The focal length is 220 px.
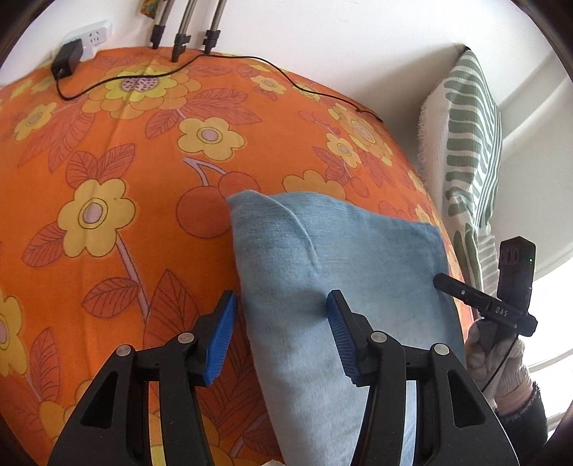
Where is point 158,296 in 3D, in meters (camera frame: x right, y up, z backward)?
(-0.078, -0.037, -0.118)

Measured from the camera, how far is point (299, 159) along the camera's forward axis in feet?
0.79

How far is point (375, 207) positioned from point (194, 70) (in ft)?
1.11

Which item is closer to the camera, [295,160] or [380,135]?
[295,160]

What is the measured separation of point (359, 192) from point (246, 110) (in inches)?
7.05

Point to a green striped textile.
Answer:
(469, 143)

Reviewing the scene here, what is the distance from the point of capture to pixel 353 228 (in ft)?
0.53

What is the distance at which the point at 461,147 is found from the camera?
38.7 cm

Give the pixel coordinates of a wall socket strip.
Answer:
[95,36]

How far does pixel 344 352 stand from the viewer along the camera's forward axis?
82 mm

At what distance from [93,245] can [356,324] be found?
0.540 ft

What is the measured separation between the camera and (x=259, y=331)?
0.349 feet

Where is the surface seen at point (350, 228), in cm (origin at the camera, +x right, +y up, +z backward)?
(5.0, 0.7, -15.8)

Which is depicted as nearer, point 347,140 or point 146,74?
point 146,74

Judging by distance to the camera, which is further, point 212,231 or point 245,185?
point 245,185

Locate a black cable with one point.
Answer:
[247,57]

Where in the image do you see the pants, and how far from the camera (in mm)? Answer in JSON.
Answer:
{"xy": [322, 258], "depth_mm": 134}

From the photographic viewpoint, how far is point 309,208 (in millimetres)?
144

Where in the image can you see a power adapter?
(66, 60)

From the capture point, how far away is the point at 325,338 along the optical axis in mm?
112

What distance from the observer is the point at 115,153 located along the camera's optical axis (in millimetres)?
140

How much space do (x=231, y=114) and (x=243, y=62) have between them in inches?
8.49

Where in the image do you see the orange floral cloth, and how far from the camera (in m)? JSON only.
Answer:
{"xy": [107, 172], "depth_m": 0.131}
